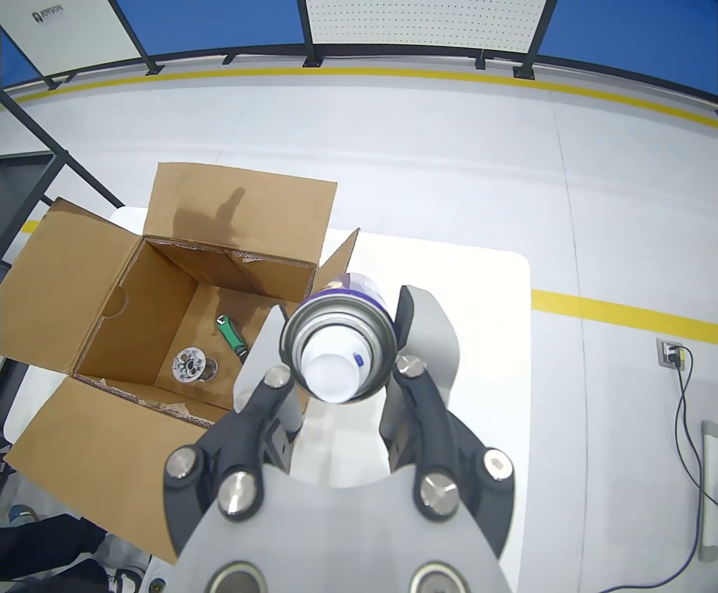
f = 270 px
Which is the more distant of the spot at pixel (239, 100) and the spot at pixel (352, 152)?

spot at pixel (239, 100)

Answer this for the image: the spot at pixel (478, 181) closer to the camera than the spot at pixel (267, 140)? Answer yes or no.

yes

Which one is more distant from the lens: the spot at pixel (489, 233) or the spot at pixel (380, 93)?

spot at pixel (380, 93)

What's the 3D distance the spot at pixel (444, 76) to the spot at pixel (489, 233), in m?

1.38

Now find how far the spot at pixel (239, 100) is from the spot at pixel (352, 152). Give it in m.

1.05

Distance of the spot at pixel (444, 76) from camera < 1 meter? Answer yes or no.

no

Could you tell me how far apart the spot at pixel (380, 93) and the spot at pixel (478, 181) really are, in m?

1.01

